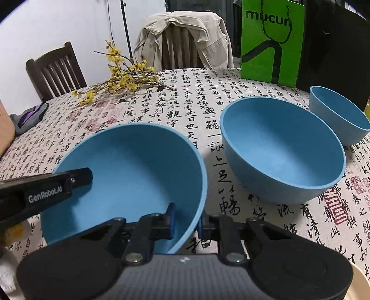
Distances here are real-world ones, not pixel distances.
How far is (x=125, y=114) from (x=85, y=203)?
23.5cm

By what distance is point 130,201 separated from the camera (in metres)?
0.17

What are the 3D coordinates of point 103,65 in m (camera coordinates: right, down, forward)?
(-0.757, -0.926, 1.246)

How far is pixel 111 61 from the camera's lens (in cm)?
31.0

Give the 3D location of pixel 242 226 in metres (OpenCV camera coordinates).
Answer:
(0.032, 0.034, 0.089)

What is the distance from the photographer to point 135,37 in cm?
121.9

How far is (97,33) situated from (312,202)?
1786 mm

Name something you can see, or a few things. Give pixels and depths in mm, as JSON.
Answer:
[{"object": "green paper bag", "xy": [270, 41], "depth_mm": 328}, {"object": "desk", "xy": [208, 99], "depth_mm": 354}]

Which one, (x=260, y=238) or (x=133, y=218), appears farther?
(x=133, y=218)

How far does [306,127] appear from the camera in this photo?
0.623 ft

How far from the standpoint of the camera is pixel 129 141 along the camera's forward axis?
0.554 ft

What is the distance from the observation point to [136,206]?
0.567ft

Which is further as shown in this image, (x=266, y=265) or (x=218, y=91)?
(x=218, y=91)

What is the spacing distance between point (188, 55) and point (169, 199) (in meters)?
1.12

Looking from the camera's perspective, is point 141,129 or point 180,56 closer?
point 141,129

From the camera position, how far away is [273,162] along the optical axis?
0.712 feet

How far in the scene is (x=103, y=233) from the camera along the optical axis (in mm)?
75

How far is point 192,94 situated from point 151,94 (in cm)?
10.4
